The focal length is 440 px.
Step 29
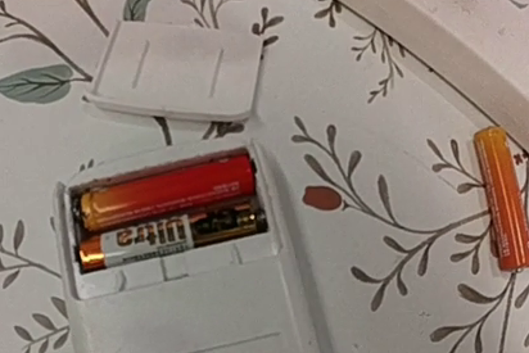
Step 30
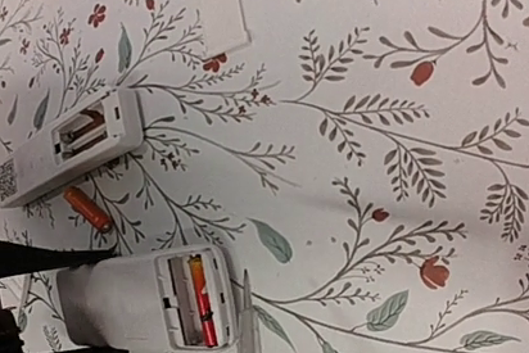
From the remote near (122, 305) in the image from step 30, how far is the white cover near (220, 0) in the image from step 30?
0.169 m
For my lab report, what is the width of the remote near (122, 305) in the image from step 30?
0.051 m
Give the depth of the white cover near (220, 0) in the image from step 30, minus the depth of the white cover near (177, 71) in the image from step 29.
0.077 m
